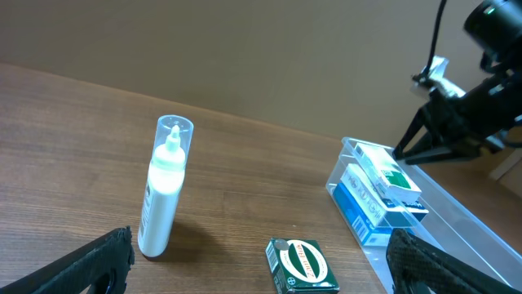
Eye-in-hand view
> To reach the green box at (298, 265), which way would the bottle need to slide across the image, right or left?
right
> Is the bottle wider than a width of 2 inches?
no
> Going by the picture alone, is the bottle up or down from the green box at (298, 265)? One word.
up
